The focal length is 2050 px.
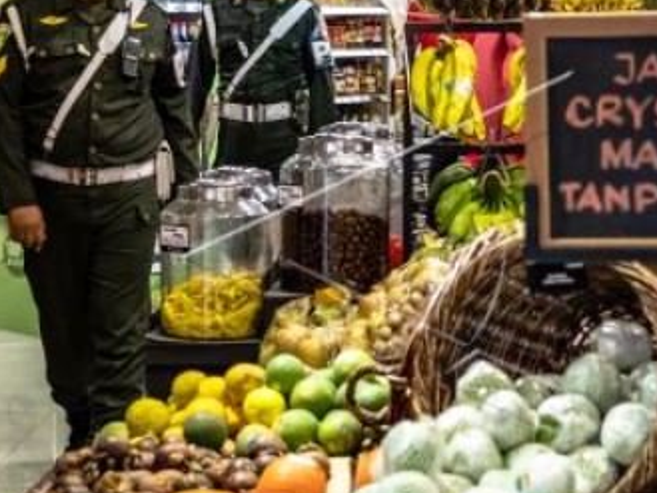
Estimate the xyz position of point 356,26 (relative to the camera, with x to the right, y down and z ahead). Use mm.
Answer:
(208, -1628, 15178)

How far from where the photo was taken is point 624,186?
9.11ft

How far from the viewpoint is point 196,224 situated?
20.1 feet

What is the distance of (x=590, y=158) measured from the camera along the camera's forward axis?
2782mm

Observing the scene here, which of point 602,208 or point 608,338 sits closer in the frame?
point 602,208

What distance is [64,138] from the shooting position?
647 cm

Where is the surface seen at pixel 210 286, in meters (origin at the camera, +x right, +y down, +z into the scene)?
(-0.34, 0.12, 5.99)

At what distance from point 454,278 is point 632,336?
31 cm

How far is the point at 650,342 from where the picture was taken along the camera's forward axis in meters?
3.35

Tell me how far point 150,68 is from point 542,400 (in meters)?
3.56

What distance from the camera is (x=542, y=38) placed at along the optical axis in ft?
9.08

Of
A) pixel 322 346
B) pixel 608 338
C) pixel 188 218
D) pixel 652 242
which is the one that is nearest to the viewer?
pixel 652 242

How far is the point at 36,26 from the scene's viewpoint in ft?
21.2

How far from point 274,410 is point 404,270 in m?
1.31

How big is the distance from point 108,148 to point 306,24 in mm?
2672

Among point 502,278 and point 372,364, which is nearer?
point 502,278

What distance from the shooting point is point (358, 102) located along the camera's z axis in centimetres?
1485

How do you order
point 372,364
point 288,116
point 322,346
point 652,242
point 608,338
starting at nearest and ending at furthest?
point 652,242
point 608,338
point 372,364
point 322,346
point 288,116

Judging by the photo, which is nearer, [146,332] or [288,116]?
[146,332]

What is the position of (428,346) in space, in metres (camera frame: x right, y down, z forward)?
(0.17, 0.17, 3.42)

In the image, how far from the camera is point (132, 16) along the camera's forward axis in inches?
259

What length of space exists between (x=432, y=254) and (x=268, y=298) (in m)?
0.72

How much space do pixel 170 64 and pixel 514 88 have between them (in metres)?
1.19
